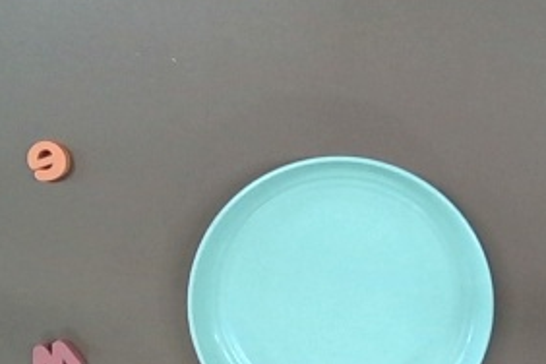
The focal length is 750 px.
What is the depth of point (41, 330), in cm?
52.4
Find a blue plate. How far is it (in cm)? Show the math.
Position in the image: (341, 295)
Opposite edges: (188, 303), (492, 303)
Size in the image = 492 - 188 = 304 px
Physical size: about 19.8 cm
Distance = focal length * physical size / size in the image = 750 * 19.8 / 304 = 48.8 cm
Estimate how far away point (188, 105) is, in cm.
48.8
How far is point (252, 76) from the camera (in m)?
0.48
